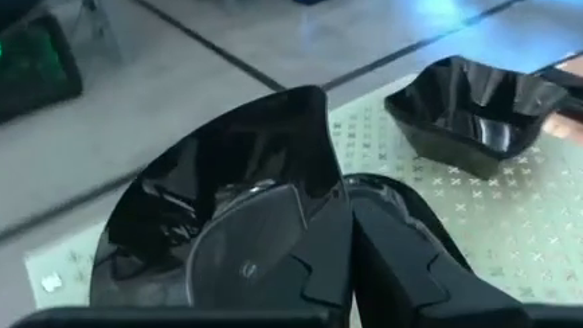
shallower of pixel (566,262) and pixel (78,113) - pixel (566,262)
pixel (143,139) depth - 205cm
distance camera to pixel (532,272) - 21cm
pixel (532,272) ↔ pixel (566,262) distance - 2cm
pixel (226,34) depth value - 293cm
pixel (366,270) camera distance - 9cm
